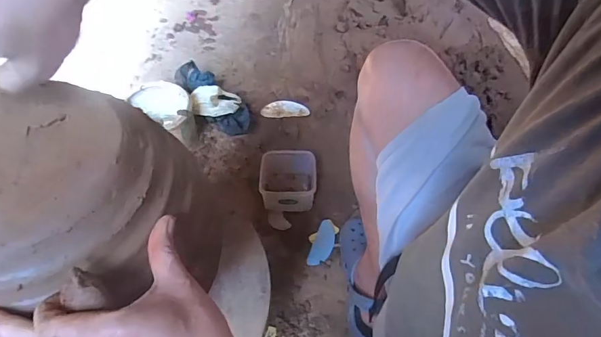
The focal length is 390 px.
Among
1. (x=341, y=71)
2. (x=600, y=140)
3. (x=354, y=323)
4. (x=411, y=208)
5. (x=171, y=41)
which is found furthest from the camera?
(x=171, y=41)

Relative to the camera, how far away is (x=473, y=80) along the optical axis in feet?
3.36

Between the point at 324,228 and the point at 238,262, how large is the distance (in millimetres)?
378

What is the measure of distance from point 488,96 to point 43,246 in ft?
3.33

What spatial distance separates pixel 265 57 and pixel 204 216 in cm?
96.9

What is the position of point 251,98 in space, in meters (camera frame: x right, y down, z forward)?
(-0.147, -0.208, 1.173)

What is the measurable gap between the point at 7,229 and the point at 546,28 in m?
0.40

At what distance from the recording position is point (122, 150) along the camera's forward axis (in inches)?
12.16

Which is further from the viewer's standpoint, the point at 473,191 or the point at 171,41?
the point at 171,41

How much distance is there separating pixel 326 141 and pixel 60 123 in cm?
80.2

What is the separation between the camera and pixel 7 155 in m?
0.30

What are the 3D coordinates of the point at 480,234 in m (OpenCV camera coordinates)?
(0.132, 0.048, 0.291)

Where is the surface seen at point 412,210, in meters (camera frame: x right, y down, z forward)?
(0.161, 0.061, 0.568)

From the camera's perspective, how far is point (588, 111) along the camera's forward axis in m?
0.22

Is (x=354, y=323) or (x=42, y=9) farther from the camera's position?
(x=354, y=323)

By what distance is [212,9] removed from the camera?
1.41m

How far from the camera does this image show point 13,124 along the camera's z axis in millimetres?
317

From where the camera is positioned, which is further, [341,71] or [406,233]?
[341,71]

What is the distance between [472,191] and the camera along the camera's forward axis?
12.42 inches

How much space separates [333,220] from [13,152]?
2.409 feet

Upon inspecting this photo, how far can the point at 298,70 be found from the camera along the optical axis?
1.27 metres

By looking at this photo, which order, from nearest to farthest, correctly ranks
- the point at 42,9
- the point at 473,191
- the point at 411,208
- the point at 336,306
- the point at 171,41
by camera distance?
1. the point at 42,9
2. the point at 473,191
3. the point at 411,208
4. the point at 336,306
5. the point at 171,41

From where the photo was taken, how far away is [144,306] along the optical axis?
0.27m
